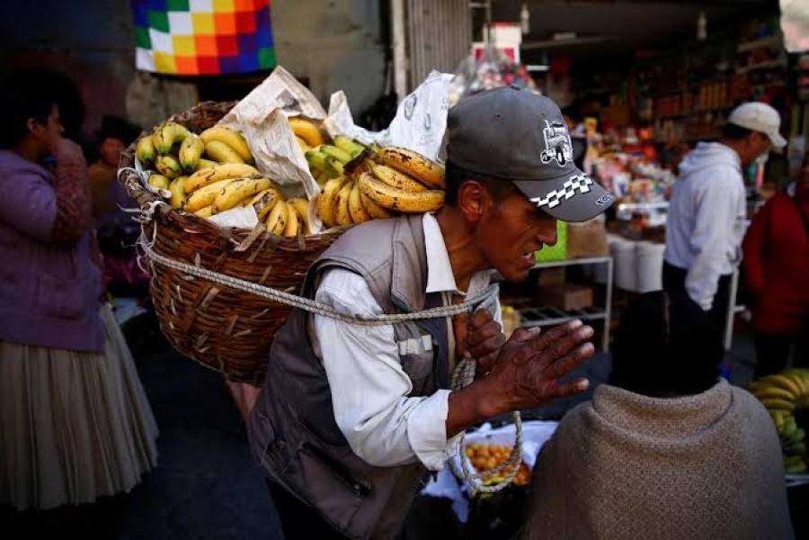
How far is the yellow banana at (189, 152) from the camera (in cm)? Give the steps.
Endpoints: (198, 135), (184, 170)
Real size ≈ 11.2 cm
Size in pixels = √((198 − 184)² + (170 − 135)²) = 38 px
Focal length ≈ 550 px
Distance from the camera = focal length × real size / size in pixels = 550 × 11.2 / 38 = 162.1 cm
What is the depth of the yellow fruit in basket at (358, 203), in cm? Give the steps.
Endpoints: (354, 184), (369, 220)
Real size ≈ 10.2 cm
Size in pixels = √((369 − 354)² + (220 − 184)²) = 39 px
Distance from the camera = focal length × real size / size in pixels = 550 × 10.2 / 39 = 143.8 cm
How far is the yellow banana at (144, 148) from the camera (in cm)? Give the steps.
Endpoints: (145, 134), (145, 165)
Real size ≈ 9.4 cm
Size in pixels = 165 − 134 = 31 px
Distance from the camera = focal length × real size / size in pixels = 550 × 9.4 / 31 = 166.8 cm
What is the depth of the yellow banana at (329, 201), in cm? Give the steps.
Endpoints: (340, 176), (326, 227)
Real size ≈ 14.6 cm
Size in pixels = √((340 − 326)² + (227 − 176)²) = 53 px
Distance from the camera = focal length × real size / size in pixels = 550 × 14.6 / 53 = 151.5 cm
